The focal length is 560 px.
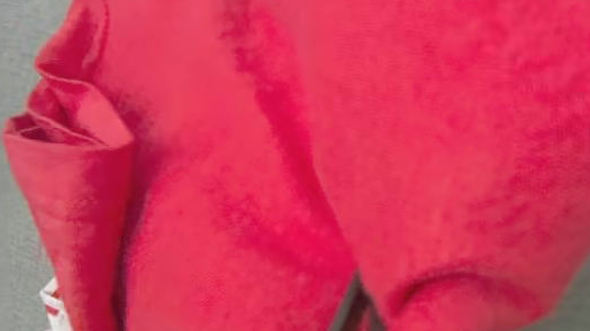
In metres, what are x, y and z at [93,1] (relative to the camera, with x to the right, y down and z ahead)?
(-0.067, -0.055, 0.211)

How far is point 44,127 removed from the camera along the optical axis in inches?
7.20

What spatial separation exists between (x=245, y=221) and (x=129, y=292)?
48 mm

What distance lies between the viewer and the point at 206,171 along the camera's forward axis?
0.157 m

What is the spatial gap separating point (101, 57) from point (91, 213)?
63 millimetres

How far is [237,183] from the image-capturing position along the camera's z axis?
5.88 inches

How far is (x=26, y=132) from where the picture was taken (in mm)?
181

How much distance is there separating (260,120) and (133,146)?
41mm

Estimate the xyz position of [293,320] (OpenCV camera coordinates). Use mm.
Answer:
(0, 36, 128)

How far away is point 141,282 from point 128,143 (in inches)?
1.54

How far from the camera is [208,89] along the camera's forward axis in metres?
0.162

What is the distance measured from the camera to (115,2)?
8.05 inches

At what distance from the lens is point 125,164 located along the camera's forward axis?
6.55 inches

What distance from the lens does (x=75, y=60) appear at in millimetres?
206

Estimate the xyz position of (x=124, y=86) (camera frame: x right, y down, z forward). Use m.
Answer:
(-0.053, -0.024, 0.191)

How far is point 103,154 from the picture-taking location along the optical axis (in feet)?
0.531
